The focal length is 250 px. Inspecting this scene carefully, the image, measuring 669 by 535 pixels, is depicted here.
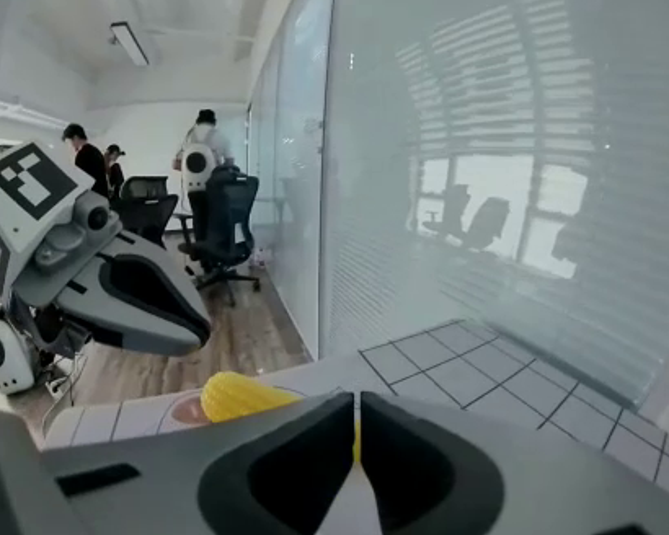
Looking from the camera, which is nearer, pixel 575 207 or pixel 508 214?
pixel 575 207

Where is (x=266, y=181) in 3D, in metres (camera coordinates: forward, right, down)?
(2.158, -0.620, -0.778)

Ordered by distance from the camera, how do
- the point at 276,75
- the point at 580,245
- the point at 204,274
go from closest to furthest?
the point at 580,245, the point at 276,75, the point at 204,274

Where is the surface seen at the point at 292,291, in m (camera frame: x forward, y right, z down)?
(1.586, -0.271, 0.152)

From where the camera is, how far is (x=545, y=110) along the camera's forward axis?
0.753 ft

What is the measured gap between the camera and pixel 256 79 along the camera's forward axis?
101.80 inches

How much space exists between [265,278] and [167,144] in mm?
2509

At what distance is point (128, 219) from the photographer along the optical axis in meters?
1.192

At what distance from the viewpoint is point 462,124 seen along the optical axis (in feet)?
1.182

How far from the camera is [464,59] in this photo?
12.71 inches

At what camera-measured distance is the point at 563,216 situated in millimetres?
238

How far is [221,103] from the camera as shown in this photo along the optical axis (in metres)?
3.180

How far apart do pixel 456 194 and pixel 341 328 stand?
0.689 metres

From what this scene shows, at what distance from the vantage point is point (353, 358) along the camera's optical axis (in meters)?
0.307

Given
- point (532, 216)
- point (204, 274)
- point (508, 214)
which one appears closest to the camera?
point (532, 216)

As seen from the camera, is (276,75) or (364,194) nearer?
(364,194)

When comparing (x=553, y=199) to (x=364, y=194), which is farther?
(x=364, y=194)

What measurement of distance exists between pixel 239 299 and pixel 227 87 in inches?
130.14

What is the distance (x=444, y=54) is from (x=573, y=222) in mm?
386

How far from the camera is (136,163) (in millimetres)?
2764

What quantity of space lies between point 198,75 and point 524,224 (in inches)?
166.23

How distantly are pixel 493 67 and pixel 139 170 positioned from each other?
4005 mm

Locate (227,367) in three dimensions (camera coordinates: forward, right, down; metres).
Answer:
(1.227, -0.582, 0.536)
